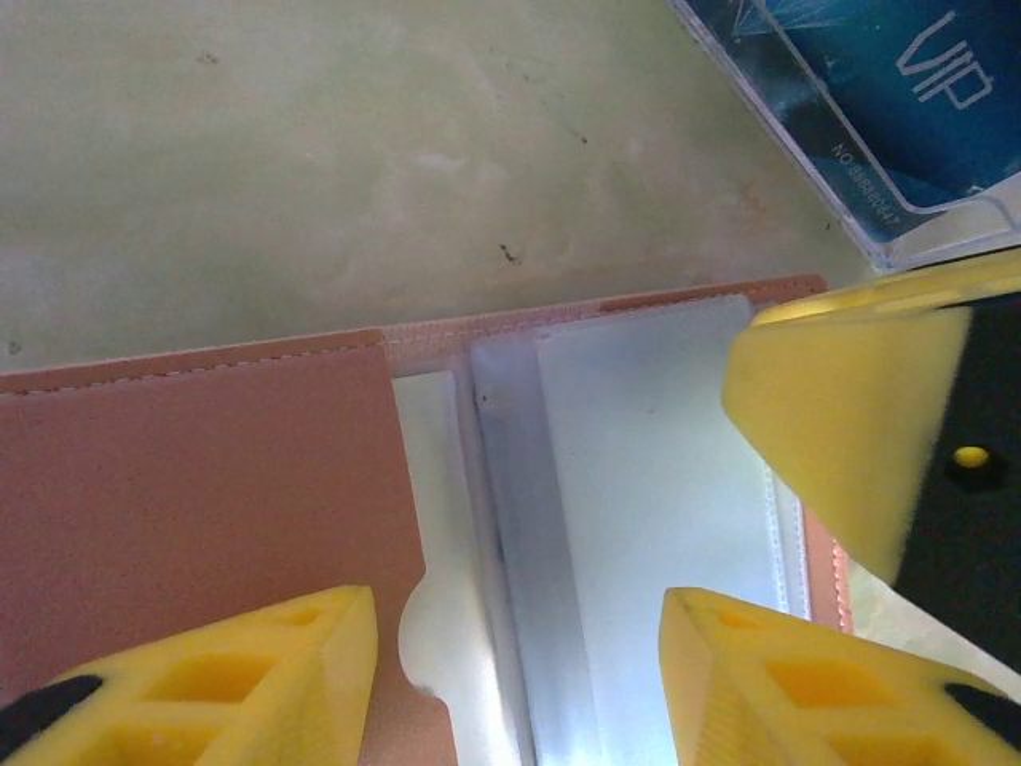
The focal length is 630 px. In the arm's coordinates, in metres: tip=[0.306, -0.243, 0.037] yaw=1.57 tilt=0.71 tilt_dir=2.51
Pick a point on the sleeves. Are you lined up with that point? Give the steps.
Sleeves: at (519, 671)
Going straight down, the gripper lands at: (459, 546)
Gap right in the image: about 0.014 m
Gap up in the image: about -0.026 m
Image right, in the arm's axes = (cos(yaw), sin(yaw)) = (cos(1.57), sin(1.57)) = (0.001, 1.000)
Image up, in the arm's axes = (-sin(yaw), cos(yaw)) = (-1.000, 0.001)
Move = gap right * image right + gap up * image up = 0.014 * (0.001, 1.000) + (-0.026) * (-1.000, 0.001) = (0.026, 0.014) m
Target = tip + move = (0.306, -0.243) + (0.026, 0.014) = (0.332, -0.229) m
Length of the move = sqrt(0.026^2 + 0.014^2) = 0.030 m
Lined up (within 0.02 m)? 0.030 >= 0.02, so no
